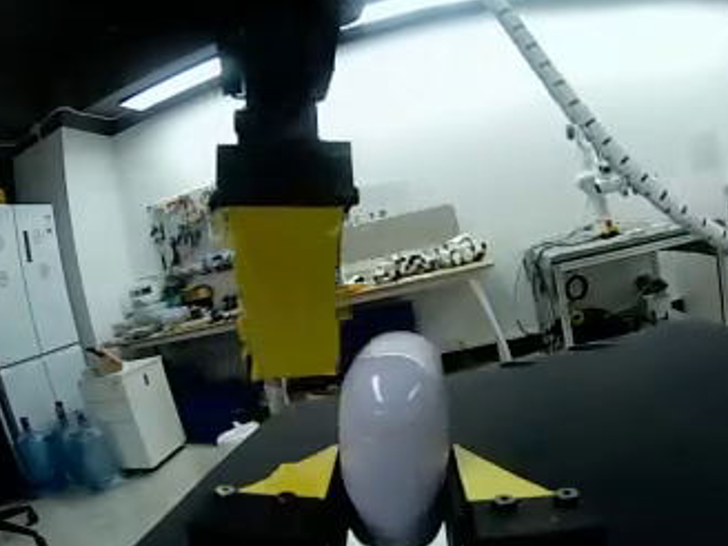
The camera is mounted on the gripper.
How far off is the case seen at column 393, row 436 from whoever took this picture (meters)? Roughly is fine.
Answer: 0.1
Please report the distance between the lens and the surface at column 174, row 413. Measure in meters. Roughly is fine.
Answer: 2.7
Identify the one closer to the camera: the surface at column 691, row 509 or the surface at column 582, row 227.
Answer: surface at column 691, row 509
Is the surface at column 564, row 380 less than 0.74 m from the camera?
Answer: Yep
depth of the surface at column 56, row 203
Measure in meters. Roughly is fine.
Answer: 3.1
